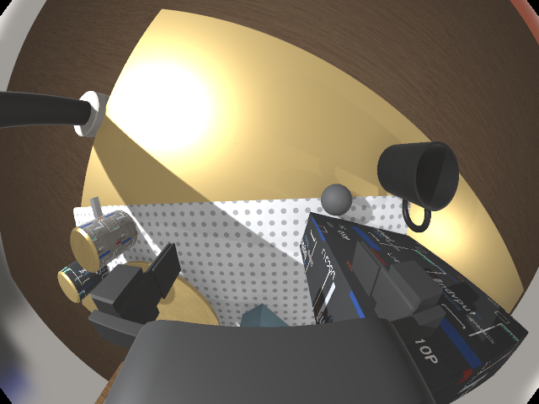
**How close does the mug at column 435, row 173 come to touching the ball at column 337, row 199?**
2.2 inches

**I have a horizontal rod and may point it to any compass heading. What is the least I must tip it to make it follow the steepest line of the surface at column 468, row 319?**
90 degrees

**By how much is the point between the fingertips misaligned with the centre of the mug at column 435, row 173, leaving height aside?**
7.7 inches

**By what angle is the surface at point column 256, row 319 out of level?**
90 degrees

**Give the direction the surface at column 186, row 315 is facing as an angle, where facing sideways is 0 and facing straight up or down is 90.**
90 degrees

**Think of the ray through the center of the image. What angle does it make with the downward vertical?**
13 degrees

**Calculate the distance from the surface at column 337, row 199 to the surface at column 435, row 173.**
6.1 inches

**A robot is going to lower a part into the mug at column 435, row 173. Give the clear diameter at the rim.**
3.0 inches

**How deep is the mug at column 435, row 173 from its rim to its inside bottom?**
3.5 inches

